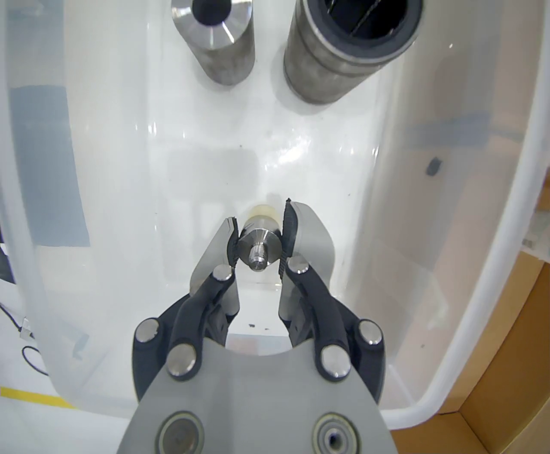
Say the depth of the point at <304, 43>.
A: 8.6 centimetres
B: 12.8 centimetres
C: 5.8 centimetres
D: 19.0 centimetres
-> A
From where this photo was taken, how far away is the point at <282, 23>?
A: 13.2 centimetres
B: 4.5 centimetres
C: 7.7 centimetres
D: 2.6 centimetres
-> A
Straight-line distance, the point at <304, 43> to the point at <172, 81>?
A: 2.9 centimetres
B: 5.4 centimetres
C: 19.2 centimetres
D: 10.2 centimetres
-> D
am i right that the point at <172, 81> is further from camera than the point at <396, 45>
A: Yes
B: No
-> A
Which is nearest the camera out of the point at <453, 416> and the point at <297, 374>?
A: the point at <453, 416>
B: the point at <297, 374>
-> B
Let me know the depth of the point at <155, 369>.
A: 6.1 centimetres
B: 10.9 centimetres
-> A
Work out how far the point at <453, 416> is from the point at <396, 45>.
A: 28.1 centimetres
B: 44.0 centimetres
C: 69.0 centimetres
D: 17.9 centimetres
-> B
